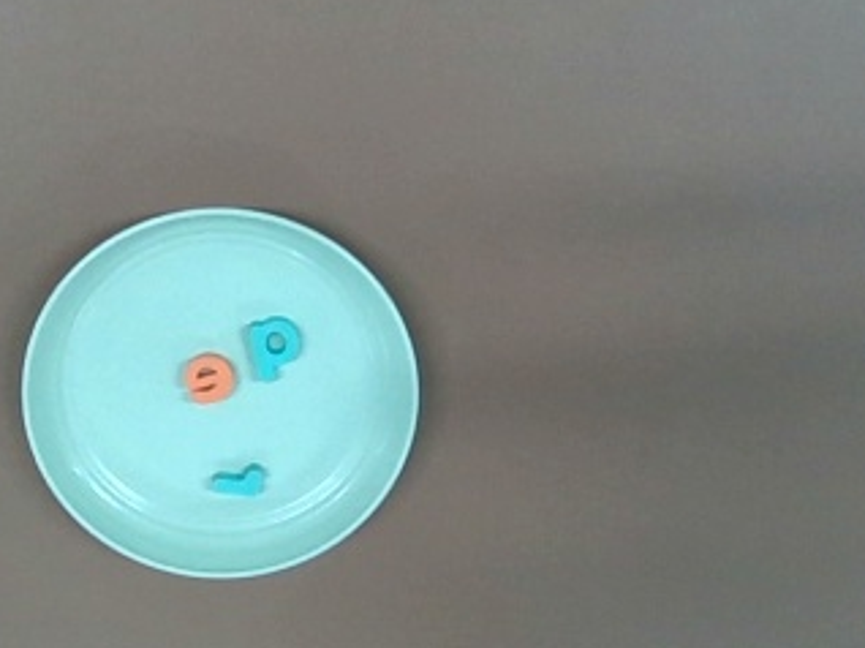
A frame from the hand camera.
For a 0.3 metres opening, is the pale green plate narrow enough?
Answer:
Yes
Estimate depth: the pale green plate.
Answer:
0.556 metres
